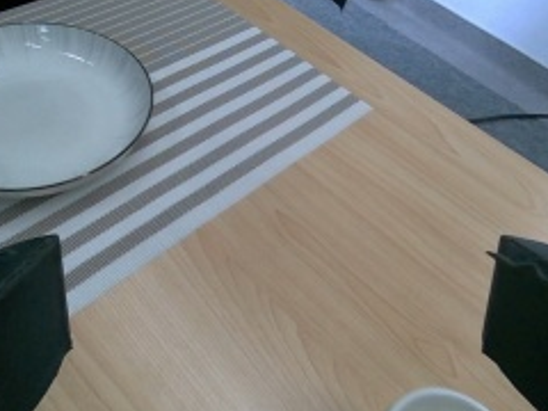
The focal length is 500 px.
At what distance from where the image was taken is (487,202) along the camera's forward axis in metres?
0.40

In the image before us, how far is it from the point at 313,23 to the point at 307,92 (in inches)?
4.50

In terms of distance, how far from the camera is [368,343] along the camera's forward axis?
0.30m

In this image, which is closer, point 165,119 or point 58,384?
point 58,384

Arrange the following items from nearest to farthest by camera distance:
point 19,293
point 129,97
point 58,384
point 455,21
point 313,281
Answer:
point 19,293 → point 58,384 → point 313,281 → point 129,97 → point 455,21

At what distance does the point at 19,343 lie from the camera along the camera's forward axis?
71 mm

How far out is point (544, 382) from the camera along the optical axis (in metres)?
0.08

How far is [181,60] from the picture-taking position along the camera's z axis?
446 mm

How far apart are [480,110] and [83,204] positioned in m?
1.47

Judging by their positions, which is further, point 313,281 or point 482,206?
point 482,206

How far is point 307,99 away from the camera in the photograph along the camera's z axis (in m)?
0.44

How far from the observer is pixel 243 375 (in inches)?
10.91

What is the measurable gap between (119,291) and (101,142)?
4.85 inches

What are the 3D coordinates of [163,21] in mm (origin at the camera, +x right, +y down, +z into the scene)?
(-107, -177, 478)

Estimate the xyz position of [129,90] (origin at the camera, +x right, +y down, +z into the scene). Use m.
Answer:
(-0.113, -0.090, 0.382)

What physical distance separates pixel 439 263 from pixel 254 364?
0.501ft

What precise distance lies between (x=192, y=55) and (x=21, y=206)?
0.697ft

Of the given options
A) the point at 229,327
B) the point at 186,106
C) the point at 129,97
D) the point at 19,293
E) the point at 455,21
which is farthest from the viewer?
the point at 455,21

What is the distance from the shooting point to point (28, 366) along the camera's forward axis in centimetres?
7.4

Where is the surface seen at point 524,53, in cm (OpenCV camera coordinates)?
(76.7, -46.7, 161.9)

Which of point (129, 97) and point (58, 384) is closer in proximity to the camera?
point (58, 384)

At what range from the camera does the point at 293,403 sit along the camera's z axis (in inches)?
10.75

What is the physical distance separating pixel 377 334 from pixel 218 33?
0.32 metres
